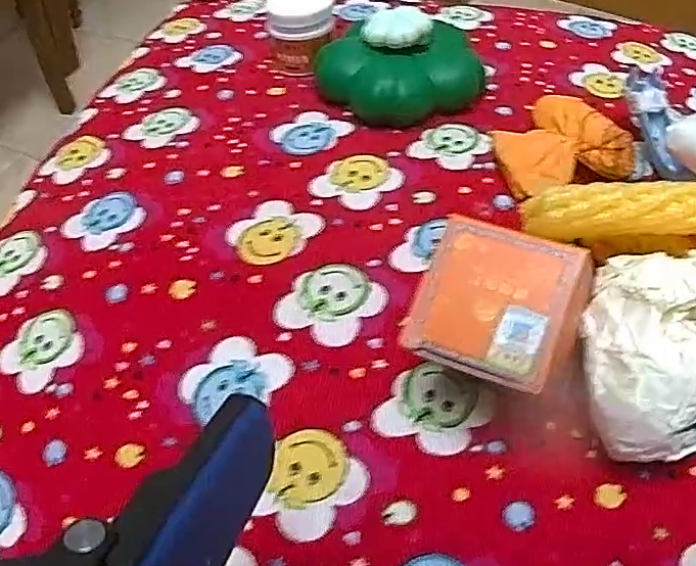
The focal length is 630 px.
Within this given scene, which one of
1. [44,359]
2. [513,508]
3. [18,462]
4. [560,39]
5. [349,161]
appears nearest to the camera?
[513,508]

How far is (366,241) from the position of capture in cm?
26.5

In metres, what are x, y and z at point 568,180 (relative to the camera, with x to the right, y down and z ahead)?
(0.098, -0.046, 0.267)

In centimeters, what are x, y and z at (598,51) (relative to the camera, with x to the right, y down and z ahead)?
(15.6, -15.0, 36.0)

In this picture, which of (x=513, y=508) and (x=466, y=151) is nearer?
(x=513, y=508)

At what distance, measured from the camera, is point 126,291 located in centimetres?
25.5

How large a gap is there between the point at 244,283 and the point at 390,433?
0.289 ft

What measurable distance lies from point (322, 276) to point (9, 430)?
5.63 inches

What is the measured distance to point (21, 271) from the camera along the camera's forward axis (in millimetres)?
266

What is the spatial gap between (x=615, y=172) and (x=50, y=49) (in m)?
1.414

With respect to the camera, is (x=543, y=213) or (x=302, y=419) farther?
(x=302, y=419)

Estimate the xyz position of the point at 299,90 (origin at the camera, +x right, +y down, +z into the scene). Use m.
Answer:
(-0.031, -0.109, 0.350)

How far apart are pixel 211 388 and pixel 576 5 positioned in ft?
5.788

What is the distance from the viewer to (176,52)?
39.0cm

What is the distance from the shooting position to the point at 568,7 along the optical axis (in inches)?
63.04

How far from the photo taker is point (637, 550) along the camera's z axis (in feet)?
0.544

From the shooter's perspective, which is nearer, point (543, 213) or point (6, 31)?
point (543, 213)

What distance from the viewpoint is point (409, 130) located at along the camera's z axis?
31.7 centimetres

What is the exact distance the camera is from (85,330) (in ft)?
0.798

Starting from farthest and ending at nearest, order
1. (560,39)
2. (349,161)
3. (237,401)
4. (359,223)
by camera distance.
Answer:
1. (560,39)
2. (349,161)
3. (359,223)
4. (237,401)

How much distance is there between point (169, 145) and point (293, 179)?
0.258ft

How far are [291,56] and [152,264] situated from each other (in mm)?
158

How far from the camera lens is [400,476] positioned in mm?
195
